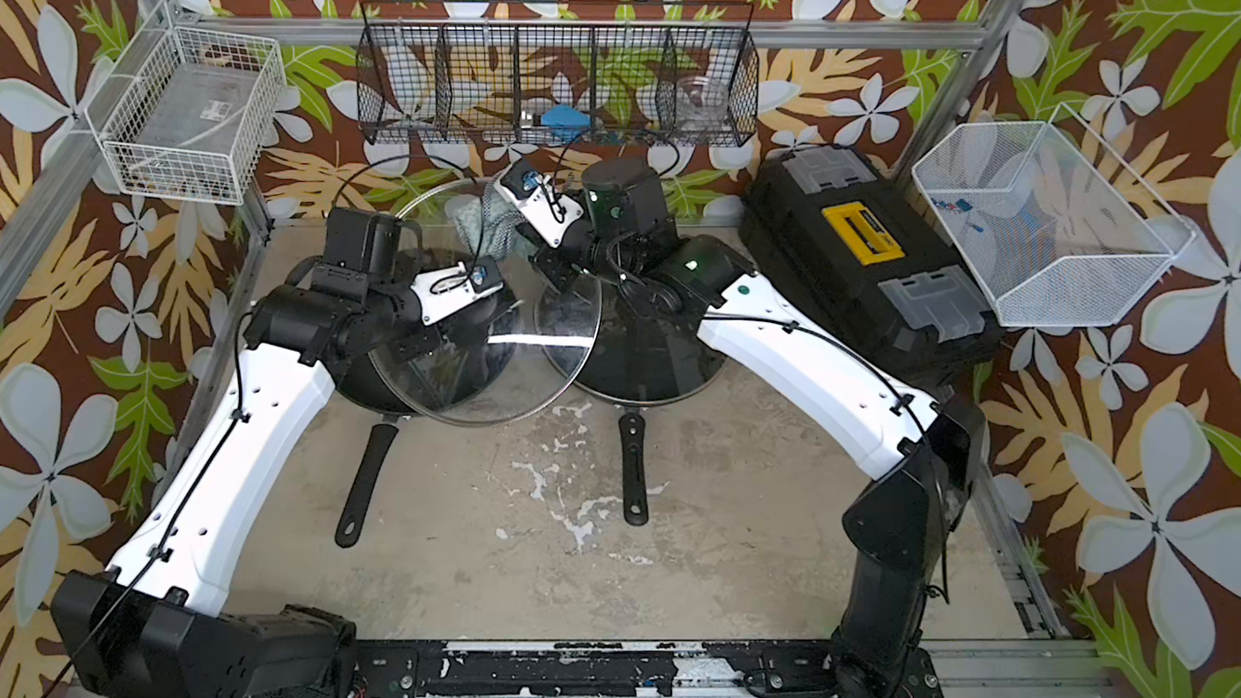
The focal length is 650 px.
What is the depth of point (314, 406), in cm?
49.7
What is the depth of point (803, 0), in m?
0.928
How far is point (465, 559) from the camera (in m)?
0.841
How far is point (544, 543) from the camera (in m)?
0.863
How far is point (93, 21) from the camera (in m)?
0.801
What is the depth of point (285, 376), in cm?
47.9
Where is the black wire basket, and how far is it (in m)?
(642, 73), 0.989 m
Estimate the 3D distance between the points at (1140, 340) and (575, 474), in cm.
67.9
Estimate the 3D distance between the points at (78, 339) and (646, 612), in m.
0.766
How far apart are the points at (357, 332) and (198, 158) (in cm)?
41.0
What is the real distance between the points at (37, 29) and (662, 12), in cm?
78.0
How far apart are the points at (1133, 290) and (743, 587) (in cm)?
55.9
